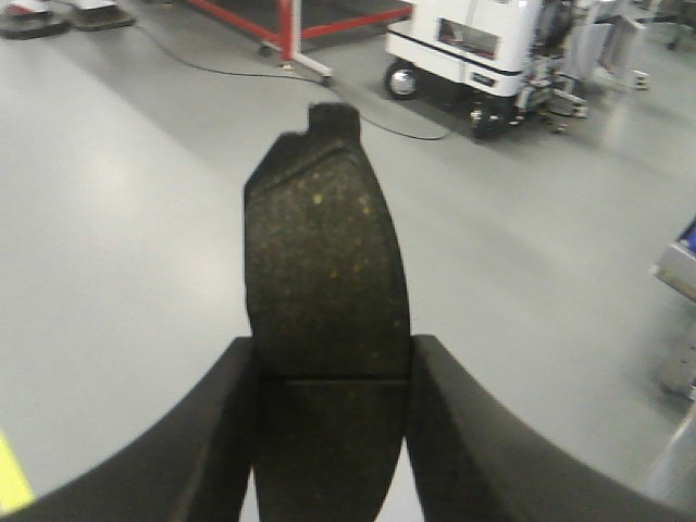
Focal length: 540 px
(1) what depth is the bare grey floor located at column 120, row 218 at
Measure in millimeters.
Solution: About 1812mm.
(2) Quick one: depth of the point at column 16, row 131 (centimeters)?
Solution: 222cm, roughly.
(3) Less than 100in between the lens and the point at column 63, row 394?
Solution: yes
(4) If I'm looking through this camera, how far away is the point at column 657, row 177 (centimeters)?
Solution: 230cm, roughly.
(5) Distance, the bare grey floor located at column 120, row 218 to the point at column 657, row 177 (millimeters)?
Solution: Roughly 2161mm in a straight line.
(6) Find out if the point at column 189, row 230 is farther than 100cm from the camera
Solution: yes
